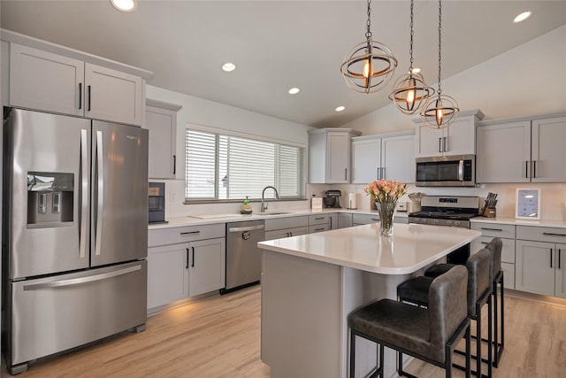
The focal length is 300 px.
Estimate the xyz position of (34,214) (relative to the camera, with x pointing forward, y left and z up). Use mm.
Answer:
(2076, 1740, -180)

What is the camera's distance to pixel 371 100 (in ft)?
16.3

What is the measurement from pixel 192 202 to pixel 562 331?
4005 mm

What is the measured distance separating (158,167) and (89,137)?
3.14ft

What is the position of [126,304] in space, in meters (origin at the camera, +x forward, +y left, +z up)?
(2.47, 1.31, -0.97)

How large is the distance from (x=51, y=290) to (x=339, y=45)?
138 inches

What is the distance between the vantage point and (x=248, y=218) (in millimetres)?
3715

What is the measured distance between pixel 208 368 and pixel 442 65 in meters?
4.58

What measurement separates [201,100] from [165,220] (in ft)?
5.49

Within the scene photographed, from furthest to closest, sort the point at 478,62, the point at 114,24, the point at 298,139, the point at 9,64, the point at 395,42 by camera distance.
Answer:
the point at 298,139, the point at 478,62, the point at 395,42, the point at 114,24, the point at 9,64

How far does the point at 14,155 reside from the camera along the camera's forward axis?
6.47 feet

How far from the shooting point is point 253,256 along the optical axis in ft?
12.3

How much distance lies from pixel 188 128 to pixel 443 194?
12.6 ft

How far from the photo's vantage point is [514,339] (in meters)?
2.53

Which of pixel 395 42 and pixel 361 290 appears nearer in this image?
pixel 361 290

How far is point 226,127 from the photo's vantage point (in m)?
4.23

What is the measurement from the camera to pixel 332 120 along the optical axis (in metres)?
5.54

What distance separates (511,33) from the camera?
3.59 metres

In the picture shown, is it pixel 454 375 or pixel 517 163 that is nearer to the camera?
pixel 454 375

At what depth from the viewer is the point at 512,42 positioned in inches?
150

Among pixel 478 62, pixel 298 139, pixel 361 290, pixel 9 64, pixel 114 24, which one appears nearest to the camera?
pixel 361 290

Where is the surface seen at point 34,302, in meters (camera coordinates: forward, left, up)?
(2.04, 1.72, -0.78)

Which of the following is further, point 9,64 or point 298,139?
point 298,139
